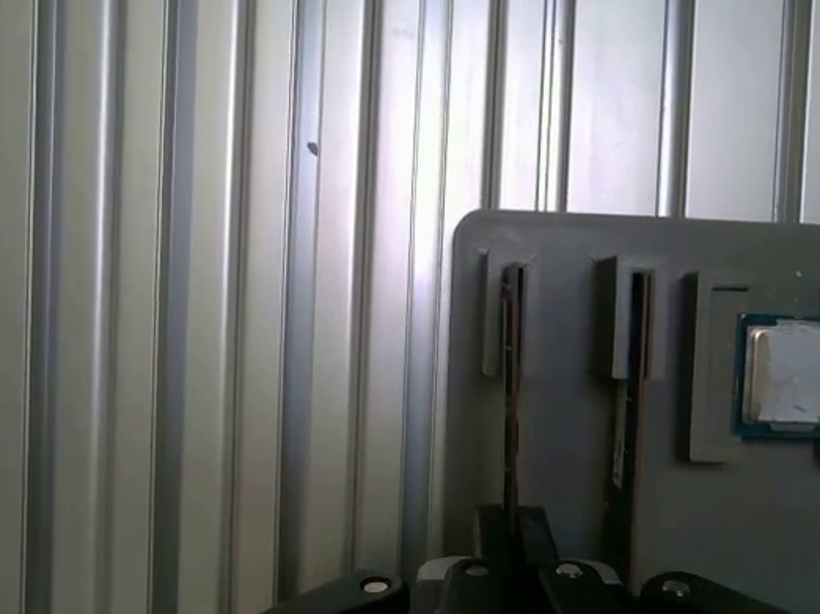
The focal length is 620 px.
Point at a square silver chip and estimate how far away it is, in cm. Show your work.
Position in the image: (797, 358)
Endpoints: (793, 425), (798, 320)
Apparent size = sqrt((798 - 793)^2 + (425 - 320)^2) = 105 px
Real size ≈ 3.2 cm
Depth = focal length * real size / apparent size = 620 * 3.2 / 105 = 18.9 cm
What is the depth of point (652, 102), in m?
0.20
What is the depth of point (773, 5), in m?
0.20
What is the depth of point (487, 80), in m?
0.20
